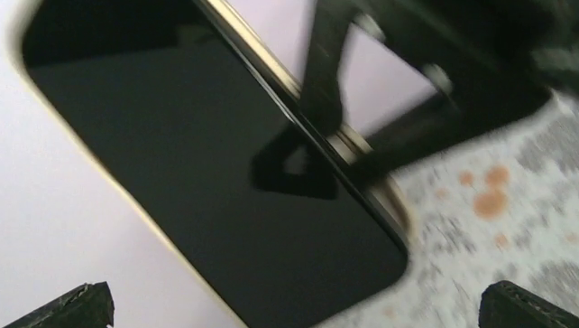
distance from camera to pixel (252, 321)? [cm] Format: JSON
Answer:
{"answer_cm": 14.5}
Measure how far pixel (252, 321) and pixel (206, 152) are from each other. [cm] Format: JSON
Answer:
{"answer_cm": 6.6}
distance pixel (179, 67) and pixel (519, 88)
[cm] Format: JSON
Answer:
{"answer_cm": 9.5}
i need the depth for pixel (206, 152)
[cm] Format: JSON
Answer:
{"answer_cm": 12.9}
